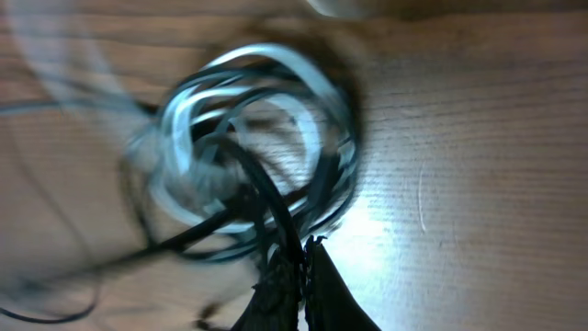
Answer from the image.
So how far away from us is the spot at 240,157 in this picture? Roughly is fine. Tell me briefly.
It's roughly 16 cm from the lens.
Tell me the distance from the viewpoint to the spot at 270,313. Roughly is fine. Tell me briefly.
Estimated at 6 cm.
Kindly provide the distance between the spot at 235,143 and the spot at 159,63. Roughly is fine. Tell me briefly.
Best guess: 6 cm.
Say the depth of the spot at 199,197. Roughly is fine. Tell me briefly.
It's 18 cm away.
